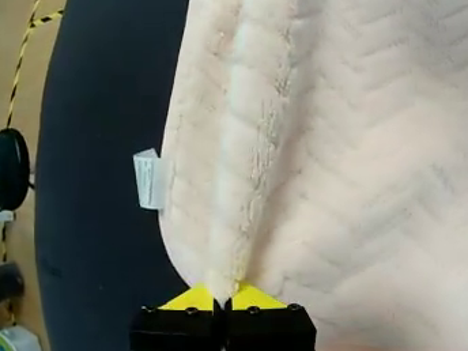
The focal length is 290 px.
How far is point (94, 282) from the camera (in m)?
0.20
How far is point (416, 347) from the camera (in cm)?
9.5
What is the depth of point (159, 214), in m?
0.18
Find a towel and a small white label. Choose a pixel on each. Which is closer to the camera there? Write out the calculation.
Towel: at (358, 117), depth ~ 11.8 cm
Small white label: at (148, 180), depth ~ 17.8 cm
Depths: 11.8 < 17.8
Closer: towel
